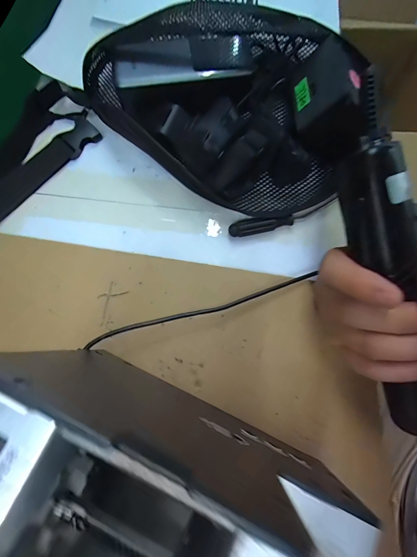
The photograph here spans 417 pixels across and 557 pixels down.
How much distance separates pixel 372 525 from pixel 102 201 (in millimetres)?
288

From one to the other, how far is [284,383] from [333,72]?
254 mm

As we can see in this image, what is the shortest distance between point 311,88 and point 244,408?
26.4cm

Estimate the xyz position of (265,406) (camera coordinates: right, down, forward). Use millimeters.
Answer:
(44, 97, 222)

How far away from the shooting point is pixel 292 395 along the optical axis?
0.738ft

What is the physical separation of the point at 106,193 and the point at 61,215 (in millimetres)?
46

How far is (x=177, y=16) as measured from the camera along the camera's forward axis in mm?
262

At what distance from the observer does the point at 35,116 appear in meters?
0.270

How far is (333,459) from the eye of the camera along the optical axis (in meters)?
0.213

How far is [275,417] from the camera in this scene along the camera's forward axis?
0.720 feet

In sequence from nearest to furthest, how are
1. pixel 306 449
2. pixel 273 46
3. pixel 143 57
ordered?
pixel 306 449 → pixel 143 57 → pixel 273 46

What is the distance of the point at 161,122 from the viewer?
9.69 inches

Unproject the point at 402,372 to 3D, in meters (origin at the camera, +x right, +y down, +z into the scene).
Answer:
(0.119, 0.057, 0.175)

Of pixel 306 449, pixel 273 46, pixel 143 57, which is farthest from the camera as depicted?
pixel 273 46

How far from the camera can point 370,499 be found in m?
0.208

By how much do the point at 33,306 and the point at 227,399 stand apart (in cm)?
17.4

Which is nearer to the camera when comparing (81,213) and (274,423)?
(274,423)

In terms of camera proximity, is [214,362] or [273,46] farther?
[273,46]

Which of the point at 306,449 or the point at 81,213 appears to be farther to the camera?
the point at 81,213

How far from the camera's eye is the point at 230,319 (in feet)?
0.777

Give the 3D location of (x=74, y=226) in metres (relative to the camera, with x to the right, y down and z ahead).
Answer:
(-0.125, -0.049, 0.257)

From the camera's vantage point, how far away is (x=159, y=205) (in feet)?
0.864

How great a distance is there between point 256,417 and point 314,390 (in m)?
0.050
